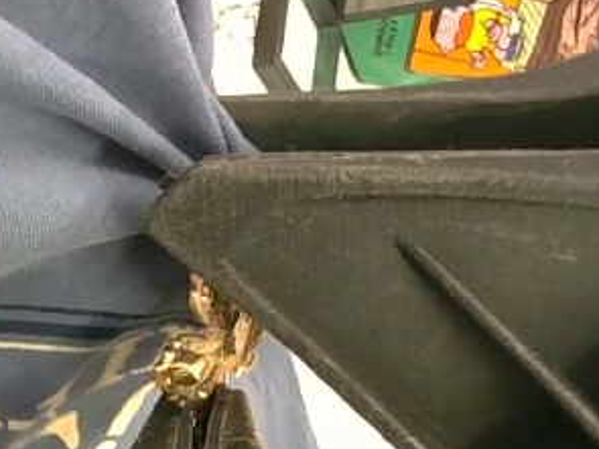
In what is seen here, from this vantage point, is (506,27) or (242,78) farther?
(506,27)

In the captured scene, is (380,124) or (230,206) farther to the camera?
(380,124)

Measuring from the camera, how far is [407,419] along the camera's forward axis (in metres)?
0.125

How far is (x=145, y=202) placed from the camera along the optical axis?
5.06 inches

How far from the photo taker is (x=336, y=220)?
4.48 inches

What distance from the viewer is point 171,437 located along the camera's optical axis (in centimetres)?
11.1

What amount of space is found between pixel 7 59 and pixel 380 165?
0.057 meters

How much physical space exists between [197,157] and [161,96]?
1.1 cm

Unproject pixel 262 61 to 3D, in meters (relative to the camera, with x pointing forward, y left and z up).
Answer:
(0.322, 0.015, 0.064)

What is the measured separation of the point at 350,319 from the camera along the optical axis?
0.120m

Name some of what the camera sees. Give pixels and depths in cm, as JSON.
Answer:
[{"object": "gold brooch", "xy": [206, 354], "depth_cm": 13.4}]

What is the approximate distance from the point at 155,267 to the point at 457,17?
0.989 ft

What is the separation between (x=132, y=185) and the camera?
0.128 meters

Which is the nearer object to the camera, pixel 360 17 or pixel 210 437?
pixel 210 437

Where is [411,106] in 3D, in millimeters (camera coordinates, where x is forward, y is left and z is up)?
(148, -20, 21)

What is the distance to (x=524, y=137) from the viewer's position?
153mm

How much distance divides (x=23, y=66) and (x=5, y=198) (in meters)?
0.020

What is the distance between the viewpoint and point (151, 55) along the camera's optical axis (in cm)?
12.7
